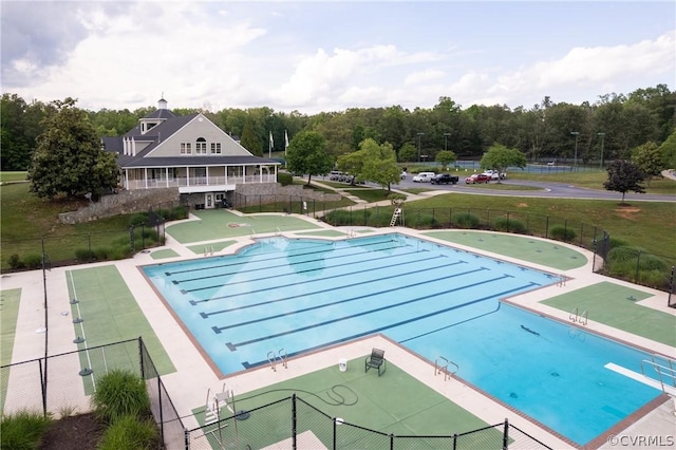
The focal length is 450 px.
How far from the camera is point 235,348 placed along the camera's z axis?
14.4 m

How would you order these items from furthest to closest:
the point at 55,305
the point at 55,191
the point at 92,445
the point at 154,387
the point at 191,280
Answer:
the point at 55,191
the point at 191,280
the point at 55,305
the point at 154,387
the point at 92,445

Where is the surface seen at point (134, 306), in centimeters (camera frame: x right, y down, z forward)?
(-777, 313, 1723)

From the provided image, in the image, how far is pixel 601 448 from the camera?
9.35 meters

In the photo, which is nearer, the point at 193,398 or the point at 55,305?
the point at 193,398

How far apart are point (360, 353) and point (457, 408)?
358 centimetres

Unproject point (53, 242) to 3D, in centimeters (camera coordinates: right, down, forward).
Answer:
(-1737, 106, 2752)

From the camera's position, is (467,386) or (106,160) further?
(106,160)

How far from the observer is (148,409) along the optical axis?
10.0 m

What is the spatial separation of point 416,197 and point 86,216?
3014 centimetres

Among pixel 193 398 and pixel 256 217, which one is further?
pixel 256 217

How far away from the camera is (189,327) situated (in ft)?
51.8

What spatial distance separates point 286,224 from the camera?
34.7 meters

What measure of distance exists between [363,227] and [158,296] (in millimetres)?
18201

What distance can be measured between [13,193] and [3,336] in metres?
26.6

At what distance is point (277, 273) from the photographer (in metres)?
22.6

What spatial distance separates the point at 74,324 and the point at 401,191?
40051mm

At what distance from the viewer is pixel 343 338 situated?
15016 mm

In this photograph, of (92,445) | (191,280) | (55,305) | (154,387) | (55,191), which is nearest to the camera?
(92,445)

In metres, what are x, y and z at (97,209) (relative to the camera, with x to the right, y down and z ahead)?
(-17.99, -1.15, 33.75)

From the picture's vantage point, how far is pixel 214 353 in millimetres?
13953

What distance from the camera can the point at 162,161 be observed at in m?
39.3

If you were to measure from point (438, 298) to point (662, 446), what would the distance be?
1026 centimetres
